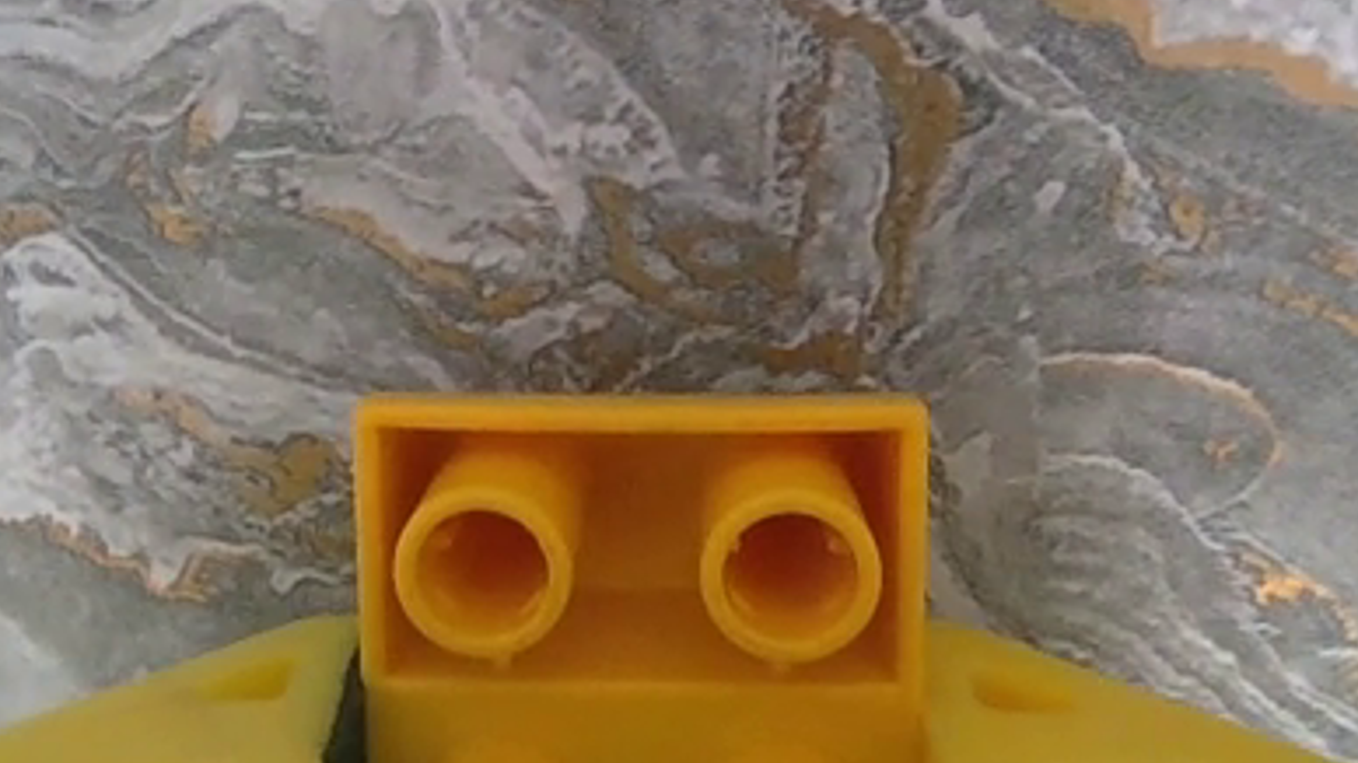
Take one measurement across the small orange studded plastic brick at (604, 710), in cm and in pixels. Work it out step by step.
Physical span: about 3.1 cm
Edge pixels: (369, 710), (918, 710)
Span in the image = 918 - 369 = 549 px
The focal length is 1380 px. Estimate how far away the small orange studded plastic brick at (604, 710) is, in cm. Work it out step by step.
Depth = focal length * physical span / span in the image = 1380 * 3.1 / 549 = 7.8 cm
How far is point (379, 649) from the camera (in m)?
0.078
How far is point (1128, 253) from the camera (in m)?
0.091
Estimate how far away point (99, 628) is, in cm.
10.0
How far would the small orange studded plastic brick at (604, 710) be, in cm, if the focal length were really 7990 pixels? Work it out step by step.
Depth = focal length * physical span / span in the image = 7990 * 3.1 / 549 = 45.1 cm
